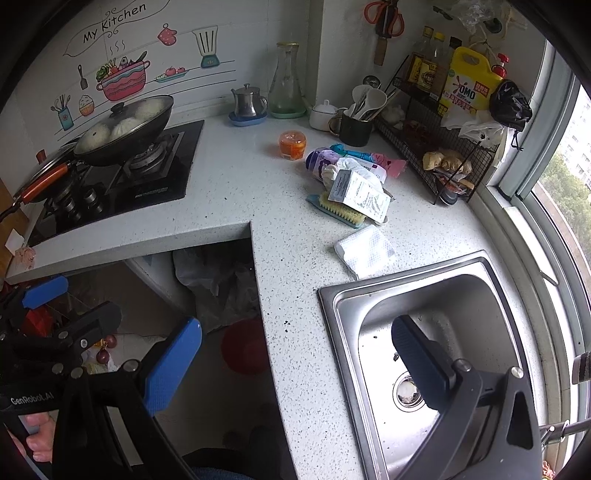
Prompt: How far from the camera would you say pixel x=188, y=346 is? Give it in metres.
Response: Close to 0.087 m.

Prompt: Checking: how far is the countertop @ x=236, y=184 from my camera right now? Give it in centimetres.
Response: I'd estimate 43.5 cm.

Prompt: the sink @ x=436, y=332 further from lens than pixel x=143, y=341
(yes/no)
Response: no

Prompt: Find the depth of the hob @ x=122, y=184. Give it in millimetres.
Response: The camera is 431 mm from the hob @ x=122, y=184.

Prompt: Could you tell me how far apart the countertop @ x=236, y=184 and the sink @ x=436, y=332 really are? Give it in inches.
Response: My estimate is 22.8 in.

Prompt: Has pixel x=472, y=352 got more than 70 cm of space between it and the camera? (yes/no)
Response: no

